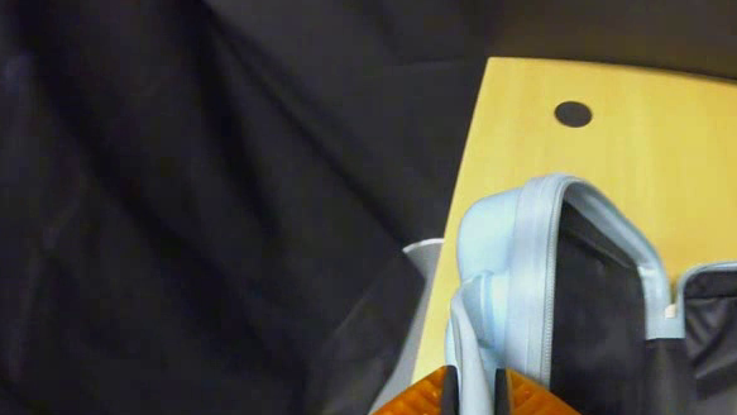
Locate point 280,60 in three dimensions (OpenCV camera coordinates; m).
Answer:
(-0.157, -0.265, 0.613)

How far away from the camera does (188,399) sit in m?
0.585

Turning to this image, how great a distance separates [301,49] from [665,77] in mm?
557

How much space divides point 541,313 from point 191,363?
0.640 metres

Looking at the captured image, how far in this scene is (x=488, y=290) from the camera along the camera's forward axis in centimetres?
16.7

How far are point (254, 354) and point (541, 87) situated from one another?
28.37 inches

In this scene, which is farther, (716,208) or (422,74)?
(422,74)

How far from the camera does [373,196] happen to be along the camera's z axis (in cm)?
92.4

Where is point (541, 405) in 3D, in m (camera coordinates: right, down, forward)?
(0.049, 0.070, 0.102)

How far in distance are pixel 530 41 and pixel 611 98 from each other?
156 millimetres

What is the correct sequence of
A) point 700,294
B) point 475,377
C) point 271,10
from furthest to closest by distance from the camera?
1. point 271,10
2. point 700,294
3. point 475,377

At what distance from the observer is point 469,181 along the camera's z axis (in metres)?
0.428

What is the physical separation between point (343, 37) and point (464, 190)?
0.355m

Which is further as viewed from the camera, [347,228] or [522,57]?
[347,228]

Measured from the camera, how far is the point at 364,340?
39.01 inches

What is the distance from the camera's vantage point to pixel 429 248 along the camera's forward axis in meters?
1.118

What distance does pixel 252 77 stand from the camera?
0.621 m

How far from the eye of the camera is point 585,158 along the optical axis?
0.402m

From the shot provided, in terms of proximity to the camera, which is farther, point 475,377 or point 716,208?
point 716,208

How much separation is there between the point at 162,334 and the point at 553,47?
0.765 metres

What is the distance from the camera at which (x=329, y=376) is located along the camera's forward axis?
901 millimetres

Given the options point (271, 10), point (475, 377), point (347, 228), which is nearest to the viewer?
point (475, 377)

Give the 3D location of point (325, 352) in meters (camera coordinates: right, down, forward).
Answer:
(-0.116, 0.372, 0.882)
